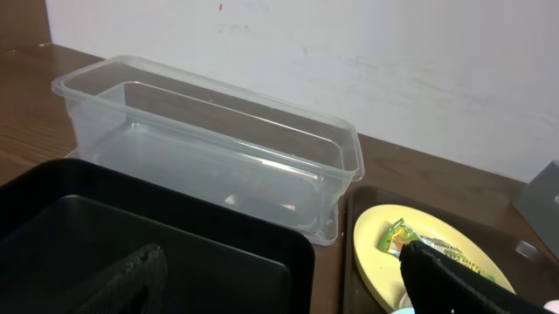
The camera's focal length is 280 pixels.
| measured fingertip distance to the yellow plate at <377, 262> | 26.0 cm. |
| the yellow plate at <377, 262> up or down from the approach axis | Down. |
